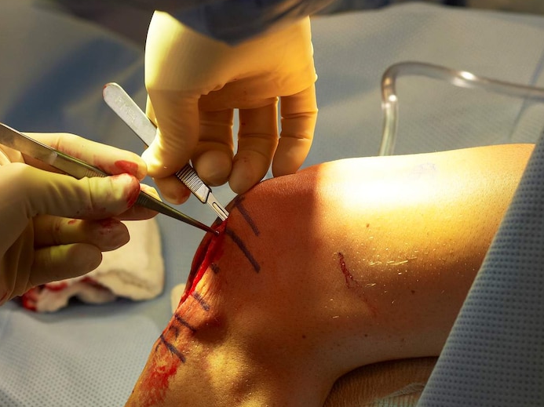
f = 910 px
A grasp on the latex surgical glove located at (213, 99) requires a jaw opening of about 9.3 cm.
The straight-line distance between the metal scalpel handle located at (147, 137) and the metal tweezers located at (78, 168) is 5.7 cm.
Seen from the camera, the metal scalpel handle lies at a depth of 53.3 cm.
